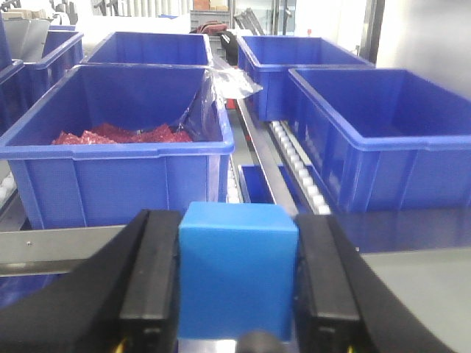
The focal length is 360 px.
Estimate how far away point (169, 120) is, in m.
0.99
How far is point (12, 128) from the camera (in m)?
0.58
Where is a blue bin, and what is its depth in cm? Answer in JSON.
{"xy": [84, 185], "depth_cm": 56.2}
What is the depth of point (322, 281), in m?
0.09
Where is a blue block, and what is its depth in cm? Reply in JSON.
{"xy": [238, 248], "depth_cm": 10.3}
